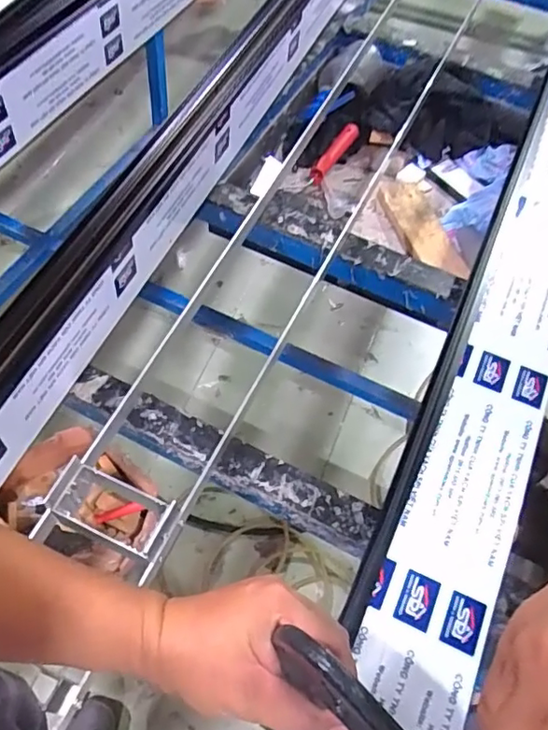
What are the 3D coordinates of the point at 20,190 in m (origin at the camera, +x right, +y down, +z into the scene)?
(-0.891, -0.604, 2.025)

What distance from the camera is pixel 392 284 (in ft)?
2.520

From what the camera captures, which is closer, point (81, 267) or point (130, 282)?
point (81, 267)

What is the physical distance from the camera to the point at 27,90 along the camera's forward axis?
30.56 inches

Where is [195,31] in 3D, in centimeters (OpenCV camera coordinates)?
(-34.6, -142.3, 261.0)

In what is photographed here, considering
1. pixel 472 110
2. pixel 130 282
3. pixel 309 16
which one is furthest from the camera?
pixel 472 110

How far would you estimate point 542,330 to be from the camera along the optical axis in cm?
65.4

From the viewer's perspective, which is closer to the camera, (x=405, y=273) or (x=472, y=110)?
(x=405, y=273)

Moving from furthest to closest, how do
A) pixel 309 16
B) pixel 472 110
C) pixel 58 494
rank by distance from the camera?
pixel 472 110
pixel 309 16
pixel 58 494

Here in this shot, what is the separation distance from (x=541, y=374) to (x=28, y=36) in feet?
2.522

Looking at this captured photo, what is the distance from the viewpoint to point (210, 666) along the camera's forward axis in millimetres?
325

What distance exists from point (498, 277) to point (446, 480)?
269 mm

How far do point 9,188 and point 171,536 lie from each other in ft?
5.974

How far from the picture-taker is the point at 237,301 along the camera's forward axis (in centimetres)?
176.5

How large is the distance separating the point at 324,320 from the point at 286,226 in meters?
0.996

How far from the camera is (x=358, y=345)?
1783 millimetres

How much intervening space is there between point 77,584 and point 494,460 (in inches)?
15.77

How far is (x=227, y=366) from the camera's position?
1.621 metres

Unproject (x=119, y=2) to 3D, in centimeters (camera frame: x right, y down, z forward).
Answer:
(-22.8, -52.3, 87.7)

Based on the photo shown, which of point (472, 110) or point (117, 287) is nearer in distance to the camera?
point (117, 287)

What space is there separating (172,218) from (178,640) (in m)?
0.514

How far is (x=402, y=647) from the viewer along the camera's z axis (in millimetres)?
452

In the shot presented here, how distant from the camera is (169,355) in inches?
63.49
